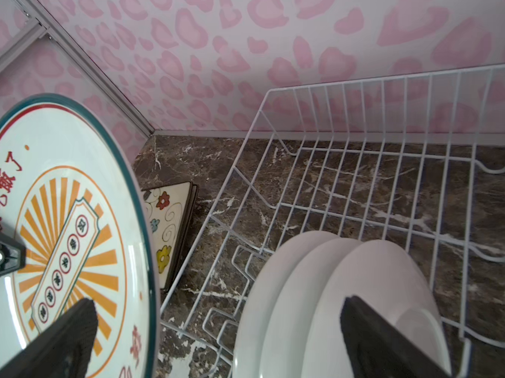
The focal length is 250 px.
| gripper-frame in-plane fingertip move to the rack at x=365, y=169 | right by 239 mm and down by 96 mm |
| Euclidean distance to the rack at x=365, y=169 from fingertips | 398 mm |
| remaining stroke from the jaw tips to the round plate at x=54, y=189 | 82 mm |
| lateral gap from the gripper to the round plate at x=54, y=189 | left by 110 mm |
